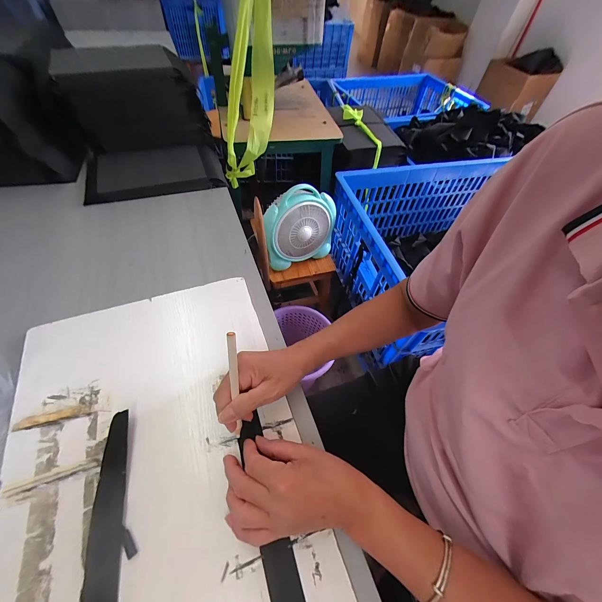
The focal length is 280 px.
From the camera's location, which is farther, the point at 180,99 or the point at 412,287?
the point at 180,99

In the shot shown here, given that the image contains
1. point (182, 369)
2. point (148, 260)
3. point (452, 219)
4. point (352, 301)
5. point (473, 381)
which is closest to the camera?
point (473, 381)

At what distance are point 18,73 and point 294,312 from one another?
0.855 meters

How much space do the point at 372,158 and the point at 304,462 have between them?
1023 mm

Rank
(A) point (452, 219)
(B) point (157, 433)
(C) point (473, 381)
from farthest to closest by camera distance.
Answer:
(A) point (452, 219) > (B) point (157, 433) > (C) point (473, 381)

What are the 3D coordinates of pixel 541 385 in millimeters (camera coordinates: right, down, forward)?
(174, 61, 203)

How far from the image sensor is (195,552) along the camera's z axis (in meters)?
0.277

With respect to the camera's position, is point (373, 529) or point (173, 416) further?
point (173, 416)

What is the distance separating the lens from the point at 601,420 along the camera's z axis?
0.531 ft

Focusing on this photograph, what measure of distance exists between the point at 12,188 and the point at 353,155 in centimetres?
90.7

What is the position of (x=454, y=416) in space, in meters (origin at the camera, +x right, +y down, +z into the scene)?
(0.151, 0.114, 0.275)

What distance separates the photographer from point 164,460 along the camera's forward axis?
31.7 cm

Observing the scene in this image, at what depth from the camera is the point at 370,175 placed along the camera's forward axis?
0.982 metres

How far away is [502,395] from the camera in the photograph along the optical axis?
23.1 cm

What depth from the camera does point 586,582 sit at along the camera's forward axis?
18.1cm

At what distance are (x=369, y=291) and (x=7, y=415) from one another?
827 mm

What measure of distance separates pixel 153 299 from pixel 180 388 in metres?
0.155

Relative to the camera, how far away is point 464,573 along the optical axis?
24.3 centimetres

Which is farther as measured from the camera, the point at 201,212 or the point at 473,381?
the point at 201,212

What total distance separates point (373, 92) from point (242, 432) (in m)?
2.290

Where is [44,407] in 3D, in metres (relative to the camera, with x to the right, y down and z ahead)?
(-0.314, 0.130, 0.342)

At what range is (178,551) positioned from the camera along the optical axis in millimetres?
276

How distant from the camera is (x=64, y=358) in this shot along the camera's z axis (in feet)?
1.237
